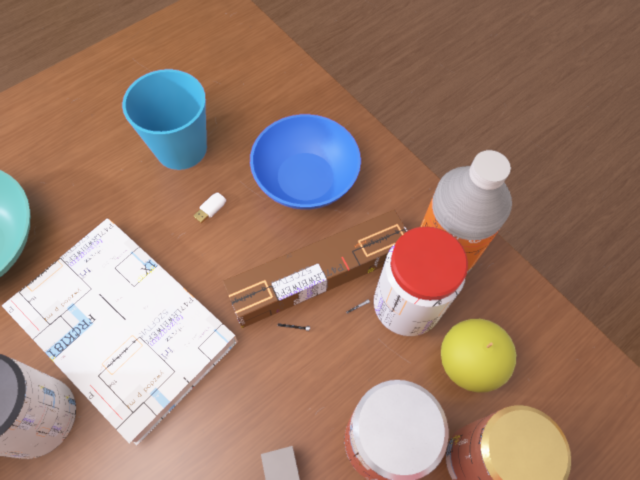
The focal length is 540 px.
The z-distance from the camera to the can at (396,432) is 0.41 meters.
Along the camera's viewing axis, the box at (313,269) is 0.54 meters out.
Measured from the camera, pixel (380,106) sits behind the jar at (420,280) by 1.20 meters.
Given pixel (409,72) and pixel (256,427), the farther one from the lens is pixel (409,72).
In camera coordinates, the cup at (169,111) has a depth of 0.63 meters.
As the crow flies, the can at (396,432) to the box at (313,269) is 0.19 meters.
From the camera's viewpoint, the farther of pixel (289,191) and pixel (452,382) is pixel (289,191).
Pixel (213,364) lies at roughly 0.54 meters from the camera.
